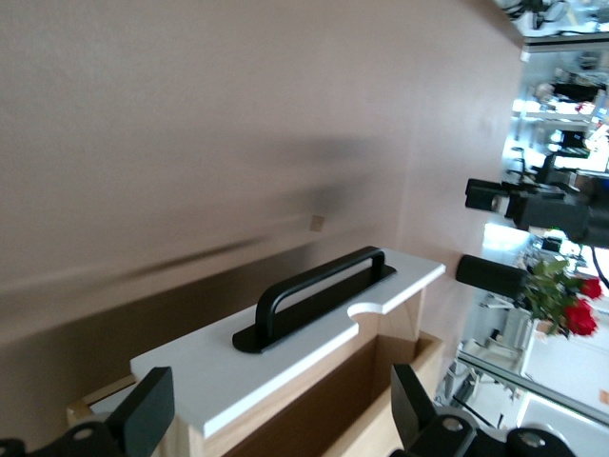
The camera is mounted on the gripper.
**Question:** I want to know the distance between the gripper fingertips and the handle located at (313,295).
A. 0.020 m B. 0.041 m C. 0.167 m D. 0.083 m
**Answer:** C

